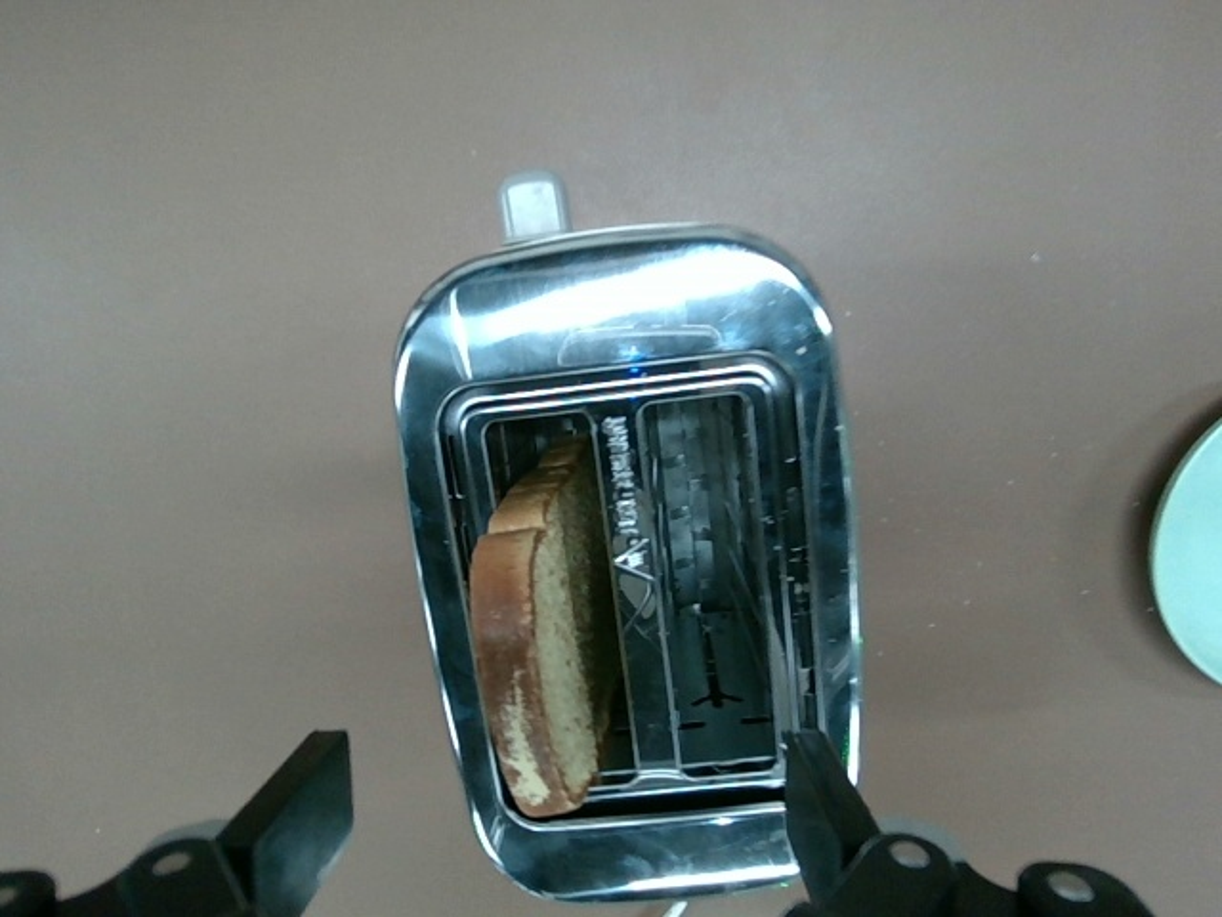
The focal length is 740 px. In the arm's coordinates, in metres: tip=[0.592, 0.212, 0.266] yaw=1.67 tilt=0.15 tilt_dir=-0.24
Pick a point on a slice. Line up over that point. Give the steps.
Slice: at (541, 577)
Where the gripper would land: (603, 571)
Error right in the image ≈ -0.017 m
Error up in the image ≈ 0.012 m
Image right, in the arm's axes = (cos(yaw), sin(yaw)) = (cos(1.67), sin(1.67)) = (-0.099, 0.995)
Image up, in the arm's axes = (-sin(yaw), cos(yaw)) = (-0.995, -0.099)
Move = error right * image right + error up * image up = -0.017 * (-0.099, 0.995) + 0.012 * (-0.995, -0.099) = (-0.010, -0.018) m
Goal = tip + move = (0.592, 0.212) + (-0.010, -0.018) = (0.582, 0.194) m
Length of the move = sqrt((-0.010)^2 + (-0.018)^2) = 0.021 m
Lined up to begin with (within 0.02 m)? 0.021 >= 0.02, so no
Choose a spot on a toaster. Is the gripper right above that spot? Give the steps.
Toaster: at (673, 344)
Where the gripper would land: (603, 571)
Error right in the image ≈ 0.025 m
Error up in the image ≈ 0.082 m
Image right, in the arm's axes = (cos(yaw), sin(yaw)) = (cos(1.67), sin(1.67)) = (-0.099, 0.995)
Image up, in the arm's axes = (-sin(yaw), cos(yaw)) = (-0.995, -0.099)
Move = error right * image right + error up * image up = 0.025 * (-0.099, 0.995) + 0.082 * (-0.995, -0.099) = (-0.084, 0.017) m
Goal = tip + move = (0.592, 0.212) + (-0.084, 0.017) = (0.508, 0.229) m
Length of the move = sqrt((-0.084)^2 + 0.017^2) = 0.086 m
Lined up (within 0.02 m)? 0.086 >= 0.02, so no
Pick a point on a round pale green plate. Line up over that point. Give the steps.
Round pale green plate: at (1186, 543)
Where the gripper would land: (603, 571)
Error right in the image ≈ 0.323 m
Error up in the image ≈ -0.045 m (as if seen from straight overhead; perspective puts the point's pixel above the landing spot)
Image right, in the arm's axes = (cos(yaw), sin(yaw)) = (cos(1.67), sin(1.67)) = (-0.099, 0.995)
Image up, in the arm's axes = (-sin(yaw), cos(yaw)) = (-0.995, -0.099)
Move = error right * image right + error up * image up = 0.323 * (-0.099, 0.995) + (-0.045) * (-0.995, -0.099) = (0.013, 0.326) m
Goal = tip + move = (0.592, 0.212) + (0.013, 0.326) = (0.605, 0.538) m
Length of the move = sqrt(0.013^2 + 0.326^2) = 0.326 m
Lined up to begin with (within 0.02 m)? 0.326 >= 0.02, so no
